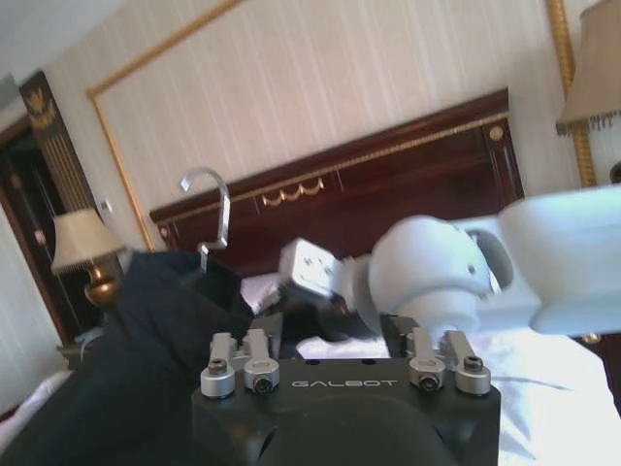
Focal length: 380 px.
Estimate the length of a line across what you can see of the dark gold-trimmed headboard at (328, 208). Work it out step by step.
Actual size ≈ 144.2 cm
Opposite edges: (229, 243), (511, 146)
Size in the image = √((511 - 229)² + (243 - 146)²) = 298 px
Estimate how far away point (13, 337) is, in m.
3.081
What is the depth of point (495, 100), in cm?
135.7
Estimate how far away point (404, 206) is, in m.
1.645
